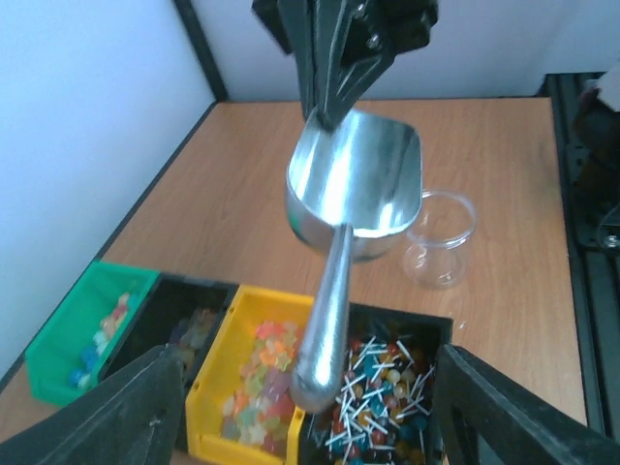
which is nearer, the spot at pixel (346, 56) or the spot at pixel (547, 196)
the spot at pixel (346, 56)

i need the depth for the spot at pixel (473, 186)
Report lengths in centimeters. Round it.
58 cm

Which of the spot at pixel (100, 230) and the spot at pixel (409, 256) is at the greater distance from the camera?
the spot at pixel (100, 230)

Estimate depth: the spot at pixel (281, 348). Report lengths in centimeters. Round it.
46 cm

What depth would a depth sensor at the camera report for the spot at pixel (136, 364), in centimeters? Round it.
8 cm

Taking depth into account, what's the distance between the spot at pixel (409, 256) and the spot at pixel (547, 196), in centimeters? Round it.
22 cm

